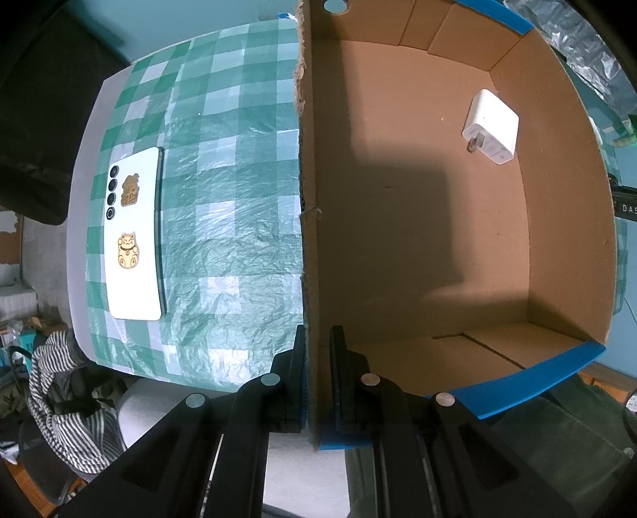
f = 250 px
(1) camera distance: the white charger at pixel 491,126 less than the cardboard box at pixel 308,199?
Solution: No.
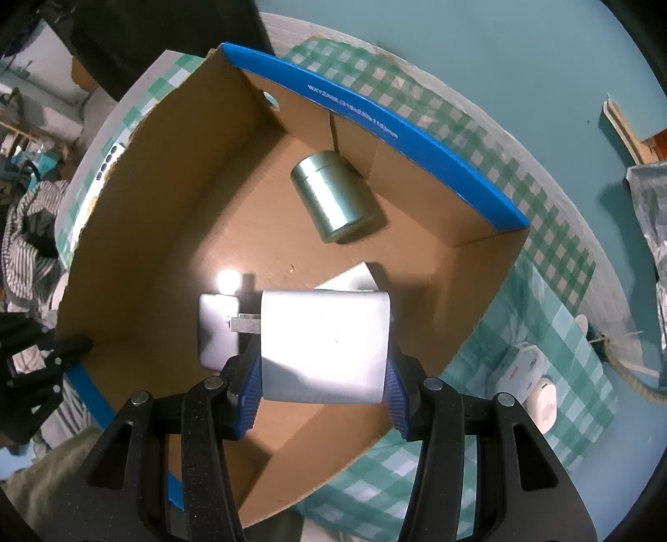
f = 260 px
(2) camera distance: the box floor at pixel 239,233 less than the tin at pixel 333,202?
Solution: No.
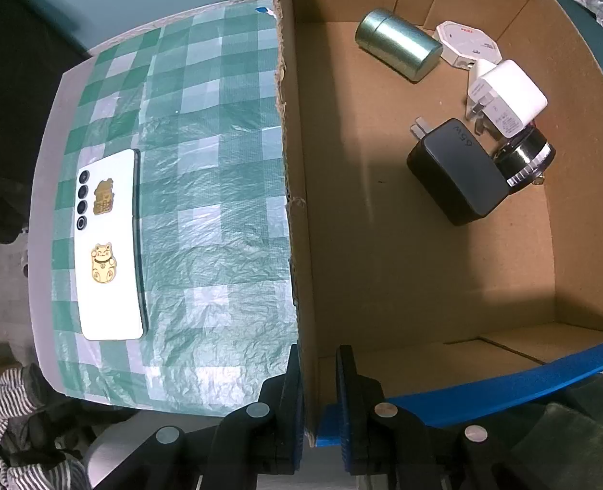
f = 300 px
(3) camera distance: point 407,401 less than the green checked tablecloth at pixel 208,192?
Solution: Yes.
